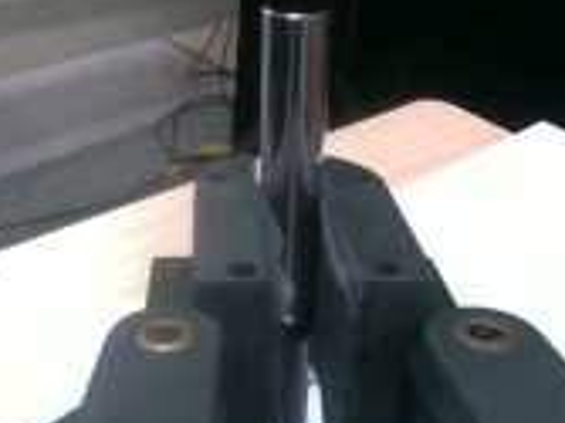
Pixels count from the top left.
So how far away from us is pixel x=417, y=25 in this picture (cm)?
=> Roughly 138.3 cm.
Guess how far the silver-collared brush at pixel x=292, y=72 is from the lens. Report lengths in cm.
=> Depth: 8.8 cm.
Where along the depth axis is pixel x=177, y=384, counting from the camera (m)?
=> 0.064 m, roughly.
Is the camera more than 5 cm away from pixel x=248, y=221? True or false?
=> true
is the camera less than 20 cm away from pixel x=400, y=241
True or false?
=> true
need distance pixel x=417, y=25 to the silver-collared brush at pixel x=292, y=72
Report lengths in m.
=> I get 1.360 m.
